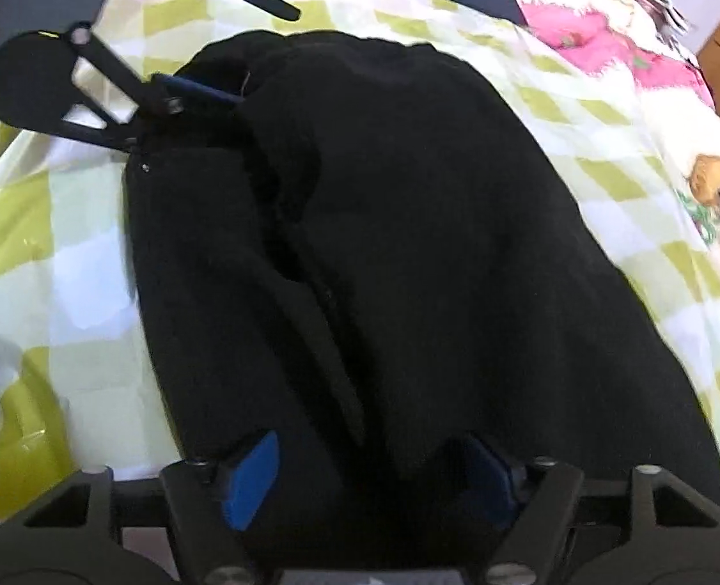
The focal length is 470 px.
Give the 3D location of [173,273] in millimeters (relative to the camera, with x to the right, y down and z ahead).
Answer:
(-72, -8, 173)

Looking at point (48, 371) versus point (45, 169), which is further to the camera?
point (45, 169)

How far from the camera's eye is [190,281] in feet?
0.569

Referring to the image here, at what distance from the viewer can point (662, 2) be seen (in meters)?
1.045

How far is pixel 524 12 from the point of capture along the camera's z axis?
2.098 ft

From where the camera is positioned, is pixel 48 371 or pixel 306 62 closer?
pixel 48 371

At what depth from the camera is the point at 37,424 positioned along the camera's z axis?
134 millimetres

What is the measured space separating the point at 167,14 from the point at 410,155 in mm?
248

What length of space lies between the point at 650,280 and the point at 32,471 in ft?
1.179

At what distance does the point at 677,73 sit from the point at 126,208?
112.1cm

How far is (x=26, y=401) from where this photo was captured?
5.40 inches

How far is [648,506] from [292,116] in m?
0.196

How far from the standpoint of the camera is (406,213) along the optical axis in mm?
199

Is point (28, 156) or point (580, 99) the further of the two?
point (580, 99)

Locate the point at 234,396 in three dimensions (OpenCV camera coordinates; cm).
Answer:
(-4.2, 3.4, 15.2)

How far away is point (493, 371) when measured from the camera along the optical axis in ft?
0.525

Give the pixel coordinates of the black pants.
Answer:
[376, 255]

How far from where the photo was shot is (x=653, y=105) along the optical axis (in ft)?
2.185

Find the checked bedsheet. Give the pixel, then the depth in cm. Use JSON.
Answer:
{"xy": [619, 172], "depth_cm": 37.5}
